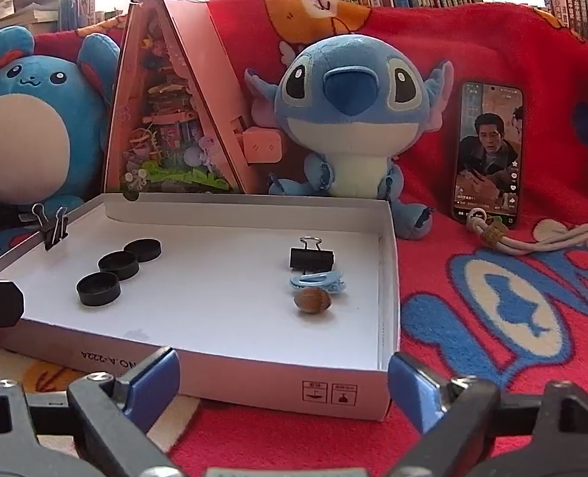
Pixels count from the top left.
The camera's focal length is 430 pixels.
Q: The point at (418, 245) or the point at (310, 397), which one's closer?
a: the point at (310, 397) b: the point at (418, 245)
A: a
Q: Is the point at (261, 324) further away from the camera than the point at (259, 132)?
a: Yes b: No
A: b
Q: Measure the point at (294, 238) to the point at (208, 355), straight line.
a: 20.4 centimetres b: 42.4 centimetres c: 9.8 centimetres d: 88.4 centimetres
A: a
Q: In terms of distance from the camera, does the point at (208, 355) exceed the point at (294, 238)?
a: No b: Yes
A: a
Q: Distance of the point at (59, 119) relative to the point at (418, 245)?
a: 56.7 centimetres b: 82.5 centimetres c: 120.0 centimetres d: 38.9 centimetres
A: d
